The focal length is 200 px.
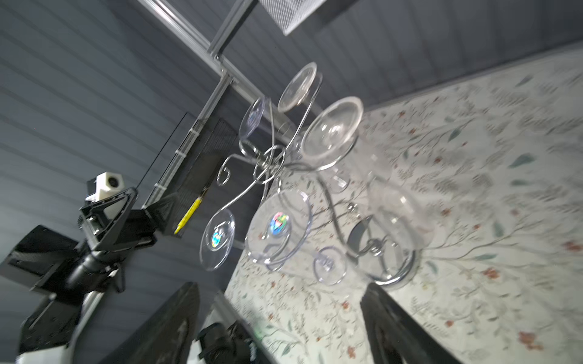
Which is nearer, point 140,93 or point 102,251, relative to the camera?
point 102,251

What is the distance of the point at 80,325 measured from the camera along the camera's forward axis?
57.3cm

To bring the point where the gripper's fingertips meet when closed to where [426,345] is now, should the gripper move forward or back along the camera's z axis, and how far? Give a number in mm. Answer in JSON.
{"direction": "back", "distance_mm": 32}

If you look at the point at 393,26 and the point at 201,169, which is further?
the point at 201,169

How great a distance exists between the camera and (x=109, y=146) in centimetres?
62.8

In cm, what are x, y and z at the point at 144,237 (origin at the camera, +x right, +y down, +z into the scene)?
(-25.3, 10.5, 38.0)

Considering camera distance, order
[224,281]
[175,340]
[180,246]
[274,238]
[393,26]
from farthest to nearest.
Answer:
[224,281]
[180,246]
[393,26]
[274,238]
[175,340]

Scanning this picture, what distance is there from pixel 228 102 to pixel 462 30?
73.3 centimetres

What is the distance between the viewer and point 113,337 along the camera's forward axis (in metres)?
0.63

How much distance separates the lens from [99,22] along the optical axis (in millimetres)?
618

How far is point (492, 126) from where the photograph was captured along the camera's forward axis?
0.39 metres

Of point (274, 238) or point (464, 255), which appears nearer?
point (274, 238)

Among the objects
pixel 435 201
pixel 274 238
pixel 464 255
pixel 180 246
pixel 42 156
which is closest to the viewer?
pixel 274 238

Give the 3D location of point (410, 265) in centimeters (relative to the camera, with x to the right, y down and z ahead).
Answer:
(23.5, 15.0, 37.0)

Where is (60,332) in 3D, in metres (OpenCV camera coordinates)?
(-0.347, 0.230, 0.321)

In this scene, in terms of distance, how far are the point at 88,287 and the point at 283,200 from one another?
38.4 cm

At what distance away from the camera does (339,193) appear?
23.37 inches

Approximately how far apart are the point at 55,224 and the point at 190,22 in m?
0.72

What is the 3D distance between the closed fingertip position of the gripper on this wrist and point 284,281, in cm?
55.0

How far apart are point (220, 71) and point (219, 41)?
0.403ft

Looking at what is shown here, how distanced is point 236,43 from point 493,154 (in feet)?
2.47

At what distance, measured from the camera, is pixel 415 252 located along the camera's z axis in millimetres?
376

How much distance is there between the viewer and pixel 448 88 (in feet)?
1.63

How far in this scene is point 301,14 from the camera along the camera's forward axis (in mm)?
406

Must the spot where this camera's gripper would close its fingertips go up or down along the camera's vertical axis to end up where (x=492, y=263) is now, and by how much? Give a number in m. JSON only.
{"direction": "down", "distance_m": 0.071}

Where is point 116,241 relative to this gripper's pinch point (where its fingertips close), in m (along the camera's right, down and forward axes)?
(-0.250, 0.041, 0.218)

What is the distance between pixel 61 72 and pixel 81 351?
74.6 centimetres
